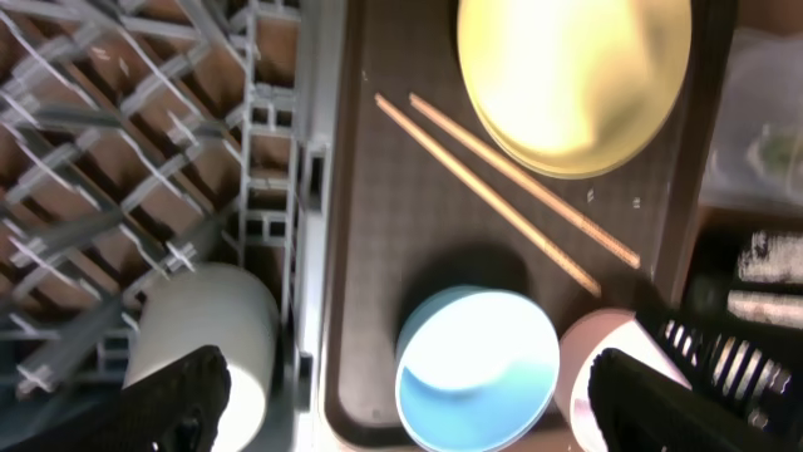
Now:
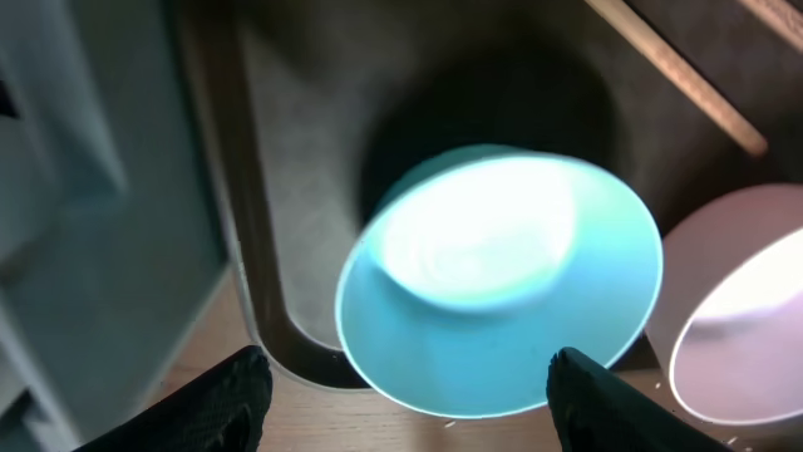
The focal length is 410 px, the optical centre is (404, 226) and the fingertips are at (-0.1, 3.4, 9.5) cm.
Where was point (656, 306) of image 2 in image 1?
[559, 385]
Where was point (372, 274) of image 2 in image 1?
[403, 370]
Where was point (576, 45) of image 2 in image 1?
[507, 241]
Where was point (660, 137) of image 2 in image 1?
[551, 286]
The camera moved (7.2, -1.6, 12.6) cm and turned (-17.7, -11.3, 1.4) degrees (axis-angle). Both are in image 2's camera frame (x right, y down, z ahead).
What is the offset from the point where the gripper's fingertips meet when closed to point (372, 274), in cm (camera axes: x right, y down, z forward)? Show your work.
Same point in image 1: (403, 370)
Lens distortion: small
With the camera's turn undone = (403, 370) rotated by (17.7, 11.3, -1.4) degrees = (485, 238)
Disparity in x = 485 - 372 = 113 px
Pixels from centre = 485 - 404 = 81 px
Depth = (focal length * move right - pixels from centre * move ahead) / disparity = (410 * 7.2 - 81 * 12.6) / 113 = (2952 - 1020.6) / 113 = 1931.4 / 113 = 17.1 cm
Right of the camera = (x - centre x) * depth / focal length = (372 - 404) * 17.1 / 410 = -1.3 cm
Down from the camera = (y - centre y) * depth / focal length = (274 - 226) * 17.1 / 410 = 2.0 cm
Offset = (right, down, depth) - fingertips = (-1.3, 2.0, 17.1) - (-0.1, 3.4, 9.5) = (-1.2, -1.4, 7.6) cm
Between the fingers? no
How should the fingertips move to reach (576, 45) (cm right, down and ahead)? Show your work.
Same point in image 1: (507, 241)
Lens distortion: small
With the camera's turn undone = (507, 241) rotated by (17.7, 11.3, -1.4) degrees = (604, 103)
Disparity in y = 103 - 45 = 58 px
Pixels from centre = 103 - 226 = -123 px
Depth = (focal length * move down - pixels from centre * move ahead) / disparity = (410 * (-1.6) - (-123) * 12.6) / 58 = (-656 - (-1549.8)) / 58 = 893.8 / 58 = 15.4 cm
Right of the camera = (x - centre x) * depth / focal length = (576 - 404) * 15.4 / 410 = 6.5 cm
Down from the camera = (y - centre y) * depth / focal length = (45 - 226) * 15.4 / 410 = -6.8 cm
Offset = (right, down, depth) - fingertips = (6.5, -6.8, 15.4) - (-0.1, 3.4, 9.5) = (6.6, -10.2, 5.9) cm
Between the fingers? no
